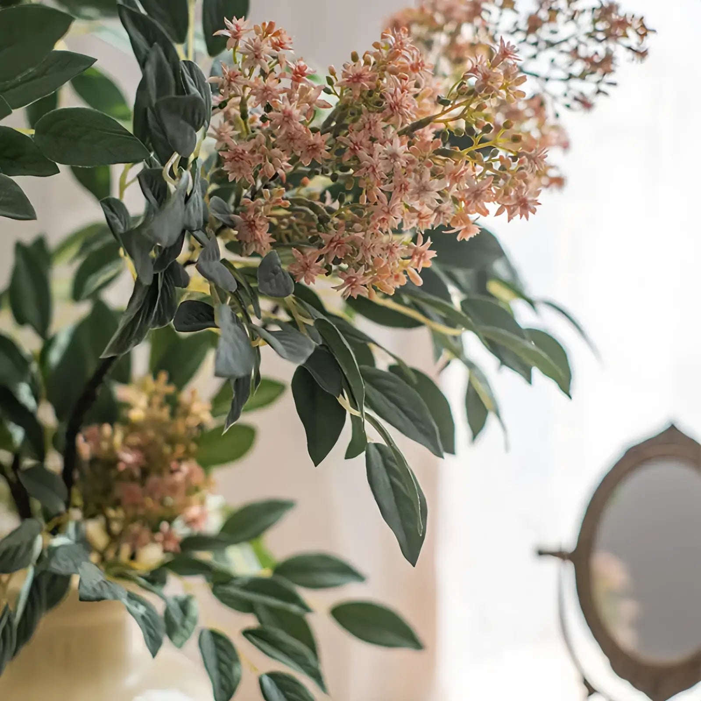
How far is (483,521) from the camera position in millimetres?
852

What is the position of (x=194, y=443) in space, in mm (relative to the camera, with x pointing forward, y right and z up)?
(622, -131, -78)

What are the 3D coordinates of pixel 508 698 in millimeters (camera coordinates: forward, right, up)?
(846, 182, -400)

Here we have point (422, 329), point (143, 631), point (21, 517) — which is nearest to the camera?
point (143, 631)

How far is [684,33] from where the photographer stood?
716mm

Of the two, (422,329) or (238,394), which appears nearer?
(238,394)

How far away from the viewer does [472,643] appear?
856 millimetres

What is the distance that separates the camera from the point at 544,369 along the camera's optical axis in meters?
0.46

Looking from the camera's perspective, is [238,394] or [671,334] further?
[671,334]

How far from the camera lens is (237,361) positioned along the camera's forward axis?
28 cm

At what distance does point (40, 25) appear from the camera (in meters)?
0.35

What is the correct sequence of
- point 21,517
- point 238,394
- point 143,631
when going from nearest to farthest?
point 238,394 < point 143,631 < point 21,517

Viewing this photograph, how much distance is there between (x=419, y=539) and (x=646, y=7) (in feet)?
2.03

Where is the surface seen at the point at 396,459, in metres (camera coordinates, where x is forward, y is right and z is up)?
(0.36, 0.02, -0.05)

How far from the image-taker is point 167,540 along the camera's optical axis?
570 mm

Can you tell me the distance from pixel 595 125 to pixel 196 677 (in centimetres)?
65

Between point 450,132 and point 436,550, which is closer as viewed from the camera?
point 450,132

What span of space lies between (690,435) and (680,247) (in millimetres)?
191

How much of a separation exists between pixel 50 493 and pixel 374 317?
10.4 inches

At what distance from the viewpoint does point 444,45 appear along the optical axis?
56 centimetres

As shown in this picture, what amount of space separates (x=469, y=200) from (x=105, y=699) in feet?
1.39

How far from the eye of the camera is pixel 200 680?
0.56 meters

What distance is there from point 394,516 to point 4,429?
1.18 ft
